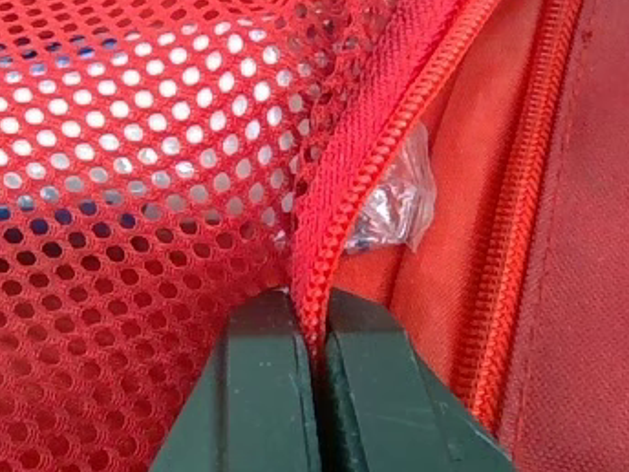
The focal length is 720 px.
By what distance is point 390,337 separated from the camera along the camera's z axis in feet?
0.250

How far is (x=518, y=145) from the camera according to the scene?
11.8cm

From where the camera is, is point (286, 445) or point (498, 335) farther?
point (498, 335)

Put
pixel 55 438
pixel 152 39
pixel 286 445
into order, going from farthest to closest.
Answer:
pixel 152 39, pixel 55 438, pixel 286 445

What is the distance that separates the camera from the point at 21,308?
0.339ft

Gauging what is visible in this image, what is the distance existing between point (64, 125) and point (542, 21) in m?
0.083

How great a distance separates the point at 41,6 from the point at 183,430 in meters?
0.094

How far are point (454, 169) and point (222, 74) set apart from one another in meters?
0.039

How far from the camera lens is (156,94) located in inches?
4.55

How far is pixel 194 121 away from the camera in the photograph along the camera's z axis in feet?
0.370

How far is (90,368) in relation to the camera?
0.099 metres

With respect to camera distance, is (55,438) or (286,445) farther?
(55,438)

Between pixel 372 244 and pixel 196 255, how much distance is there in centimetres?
2.5

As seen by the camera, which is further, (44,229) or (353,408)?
(44,229)

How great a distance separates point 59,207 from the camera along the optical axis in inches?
4.29

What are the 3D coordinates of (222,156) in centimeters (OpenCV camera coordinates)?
(-1.4, -1.2, 11.0)

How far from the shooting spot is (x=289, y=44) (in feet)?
0.382

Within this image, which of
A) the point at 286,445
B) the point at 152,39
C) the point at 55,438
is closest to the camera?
the point at 286,445

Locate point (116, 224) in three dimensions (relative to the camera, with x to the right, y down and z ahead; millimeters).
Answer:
(-30, -2, 108)

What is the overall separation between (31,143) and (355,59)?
2.10 inches

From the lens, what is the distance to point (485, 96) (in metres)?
0.122

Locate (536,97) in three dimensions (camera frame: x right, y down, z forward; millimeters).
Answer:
(36, -22, 123)
